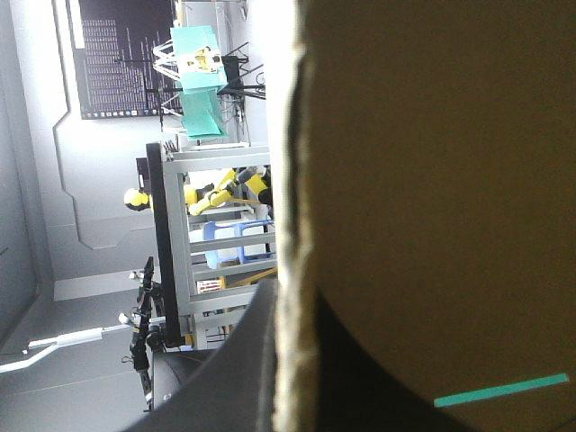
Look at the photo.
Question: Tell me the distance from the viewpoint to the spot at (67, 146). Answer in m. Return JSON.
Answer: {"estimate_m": 4.42}

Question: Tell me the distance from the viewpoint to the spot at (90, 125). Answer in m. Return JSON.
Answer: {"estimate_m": 4.44}

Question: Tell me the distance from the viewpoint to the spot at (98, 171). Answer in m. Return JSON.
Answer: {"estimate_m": 4.52}

